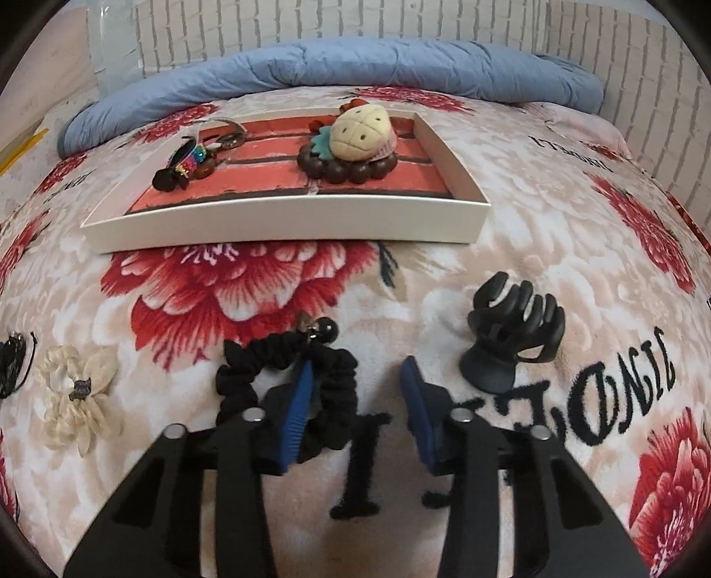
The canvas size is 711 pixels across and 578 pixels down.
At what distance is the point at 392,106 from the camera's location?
39.1 cm

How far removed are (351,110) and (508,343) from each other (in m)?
0.214

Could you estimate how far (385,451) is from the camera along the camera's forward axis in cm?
10.1

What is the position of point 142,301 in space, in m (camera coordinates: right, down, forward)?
(-0.144, 0.006, 0.144)

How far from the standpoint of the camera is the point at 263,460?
0.204 feet

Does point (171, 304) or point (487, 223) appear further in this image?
point (487, 223)

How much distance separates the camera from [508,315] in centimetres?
10.2

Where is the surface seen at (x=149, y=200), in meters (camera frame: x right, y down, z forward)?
(-0.219, -0.097, 0.217)

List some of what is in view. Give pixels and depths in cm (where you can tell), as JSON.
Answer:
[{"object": "colourful hair tie", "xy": [191, 165]}, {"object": "blue quilt", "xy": [356, 67], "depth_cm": 53.2}, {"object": "black scrunchie", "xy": [341, 393], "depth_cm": 10.7}, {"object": "plush charm", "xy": [356, 147], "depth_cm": 19.3}, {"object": "white tray", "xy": [285, 222], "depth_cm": 16.3}, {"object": "cream scrunchie", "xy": [78, 396]}]

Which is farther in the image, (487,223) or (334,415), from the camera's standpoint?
(487,223)

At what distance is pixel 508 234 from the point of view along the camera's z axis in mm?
190

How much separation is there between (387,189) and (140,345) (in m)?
0.218

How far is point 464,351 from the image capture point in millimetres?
133

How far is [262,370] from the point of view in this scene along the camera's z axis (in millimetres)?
122

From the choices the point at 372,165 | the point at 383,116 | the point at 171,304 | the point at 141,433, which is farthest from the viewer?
the point at 372,165

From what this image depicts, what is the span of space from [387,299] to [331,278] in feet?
0.118

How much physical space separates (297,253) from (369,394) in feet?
0.340

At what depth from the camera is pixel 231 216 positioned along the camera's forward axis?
0.155 meters
